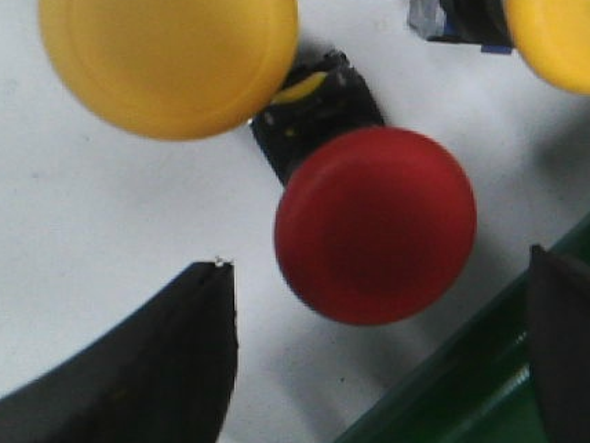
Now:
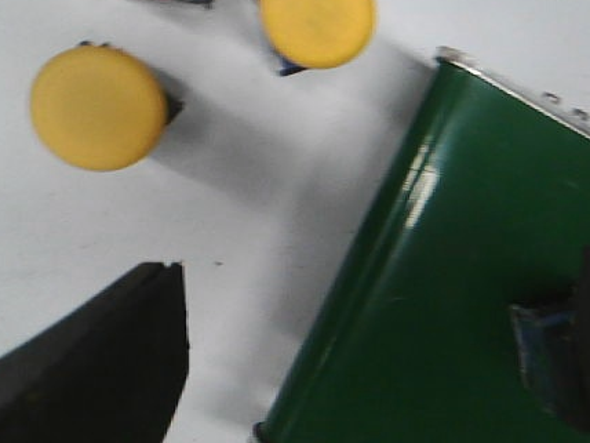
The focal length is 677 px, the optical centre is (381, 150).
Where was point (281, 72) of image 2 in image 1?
[430, 35]
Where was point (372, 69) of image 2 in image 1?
hidden
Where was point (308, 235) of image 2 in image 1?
hidden
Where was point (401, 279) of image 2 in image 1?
[519, 435]
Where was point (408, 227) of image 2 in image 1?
hidden
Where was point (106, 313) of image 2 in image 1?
on the gripper
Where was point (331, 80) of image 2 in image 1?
[479, 66]
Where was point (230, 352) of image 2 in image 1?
hidden
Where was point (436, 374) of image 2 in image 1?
out of view
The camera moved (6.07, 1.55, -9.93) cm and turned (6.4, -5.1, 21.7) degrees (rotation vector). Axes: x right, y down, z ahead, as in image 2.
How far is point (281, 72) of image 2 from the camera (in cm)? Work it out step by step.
In image 1: (430, 35)
Lens distortion: small
Corrected for the turn = (430, 35) rotated by (-6.4, 5.1, -21.7) degrees = (457, 88)
Parallax in x = 457 - 281 = 176 px
Pixels from centre = 457 - 381 = 76 px
Depth = (focal length · move right - pixels from centre · move ahead) / parallax = (677 · 6.07 - 76 · (-9.93)) / 176 = (4109.39 - (-754.68)) / 176 = 4864.07 / 176 = 27.6 cm
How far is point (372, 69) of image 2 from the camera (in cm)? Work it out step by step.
In image 1: hidden, so can't triangulate
Estimated depth ≈ 30.1 cm
